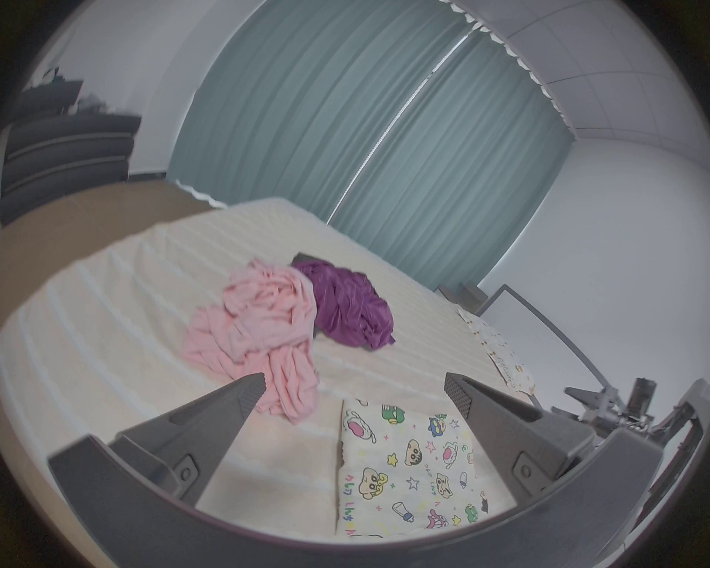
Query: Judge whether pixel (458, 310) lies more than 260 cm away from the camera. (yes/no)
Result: no
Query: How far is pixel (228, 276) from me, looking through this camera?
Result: 37.8 cm
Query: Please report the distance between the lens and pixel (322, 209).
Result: 147.6 cm
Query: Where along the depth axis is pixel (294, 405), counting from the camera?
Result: 21.3 cm
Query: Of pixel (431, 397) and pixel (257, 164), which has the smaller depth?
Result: pixel (431, 397)
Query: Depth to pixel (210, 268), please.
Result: 36.2 cm
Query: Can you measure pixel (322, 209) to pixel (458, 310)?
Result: 133.5 cm
